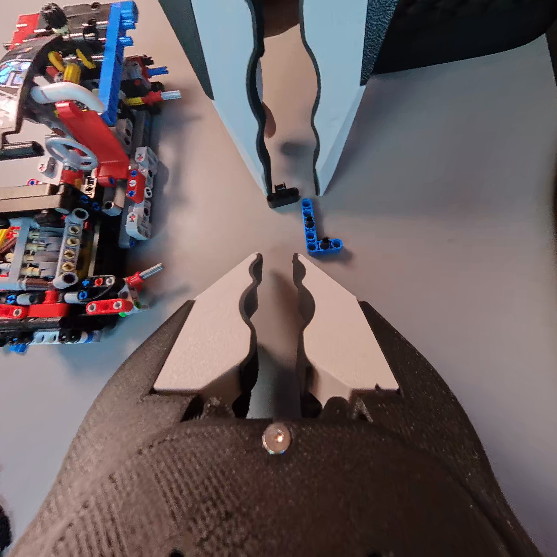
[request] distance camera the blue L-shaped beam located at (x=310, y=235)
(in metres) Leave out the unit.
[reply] 0.160
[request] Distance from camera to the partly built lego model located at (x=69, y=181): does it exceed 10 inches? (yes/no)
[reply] no
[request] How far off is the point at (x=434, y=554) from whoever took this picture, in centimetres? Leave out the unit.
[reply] 3.7
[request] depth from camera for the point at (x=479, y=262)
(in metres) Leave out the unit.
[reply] 0.147
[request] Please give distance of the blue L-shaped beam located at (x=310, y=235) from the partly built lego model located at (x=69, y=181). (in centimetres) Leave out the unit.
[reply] 14.6
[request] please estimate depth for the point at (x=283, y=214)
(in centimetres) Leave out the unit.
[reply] 16.9
